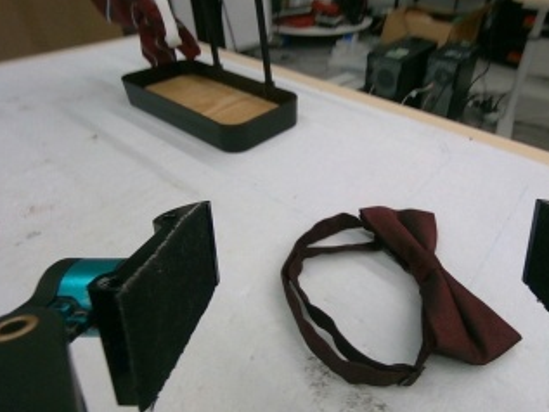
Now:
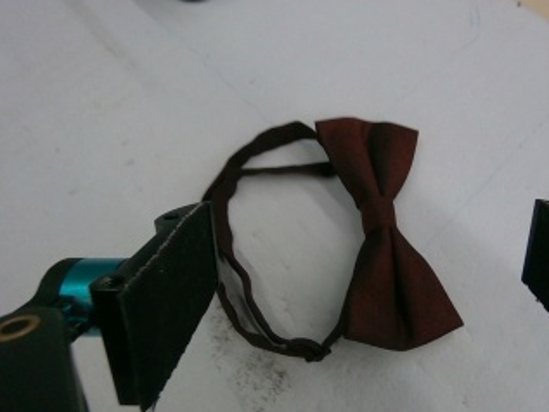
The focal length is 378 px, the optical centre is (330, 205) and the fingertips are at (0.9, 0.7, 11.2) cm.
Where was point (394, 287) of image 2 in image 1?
[458, 311]
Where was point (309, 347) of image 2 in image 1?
[403, 367]
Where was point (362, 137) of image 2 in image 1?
[396, 217]
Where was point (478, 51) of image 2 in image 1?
[454, 166]
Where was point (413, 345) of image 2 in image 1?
[488, 359]
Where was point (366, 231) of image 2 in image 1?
[419, 281]
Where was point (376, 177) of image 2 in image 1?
[416, 239]
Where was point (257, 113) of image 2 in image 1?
[305, 216]
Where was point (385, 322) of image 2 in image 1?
[461, 337]
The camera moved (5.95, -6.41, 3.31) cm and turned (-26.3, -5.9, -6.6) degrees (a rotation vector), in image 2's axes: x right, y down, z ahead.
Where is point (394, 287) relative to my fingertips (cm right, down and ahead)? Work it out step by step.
Match in image 1: (458, 311)
Lens distortion: small
Without the rotation = (458, 311) rotated by (26.3, 5.9, 6.6) degrees = (496, 151)
Parallax in y = 151 − 287 = -136 px
Pixels from centre = 151 − 205 = -54 px
Depth = (focal length × move down − pixels from centre × move ahead) ÷ parallax = (378 × (-6.41) − (-54) × 3.31) ÷ (-136) = (-2422.98 − (-178.74)) ÷ (-136) = -2244.24 ÷ (-136) = 16.5 cm
Right of the camera = (x − centre x) × depth ÷ focal length = (394 − 330) × 16.5 ÷ 378 = 2.8 cm
Down from the camera = (y − centre y) × depth ÷ focal length = (287 − 205) × 16.5 ÷ 378 = 3.6 cm
Offset = (right, down, depth) − fingertips = (2.8, 3.6, 16.5) − (0.9, 0.7, 11.2) = (1.9, 2.9, 5.3) cm
Is that point where the fingertips would close? no
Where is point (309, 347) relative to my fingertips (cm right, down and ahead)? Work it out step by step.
Match in image 1: (403, 367)
Lens distortion: small
Without the rotation = (403, 367) rotated by (26.3, 5.9, 6.6) degrees = (428, 195)
Parallax in y = 195 − 347 = -152 px
Pixels from centre = 195 − 205 = -10 px
Depth = (focal length × move down − pixels from centre × move ahead) ÷ parallax = (378 × (-6.41) − (-10) × 3.31) ÷ (-152) = (-2422.98 − (-33.1)) ÷ (-152) = -2389.88 ÷ (-152) = 15.7 cm
Right of the camera = (x − centre x) × depth ÷ focal length = (309 − 330) × 15.7 ÷ 378 = -0.9 cm
Down from the camera = (y − centre y) × depth ÷ focal length = (347 − 205) × 15.7 ÷ 378 = 5.9 cm
Offset = (right, down, depth) − fingertips = (-0.9, 5.9, 15.7) − (0.9, 0.7, 11.2) = (-1.8, 5.2, 4.5) cm
Is that point where the fingertips would close? no
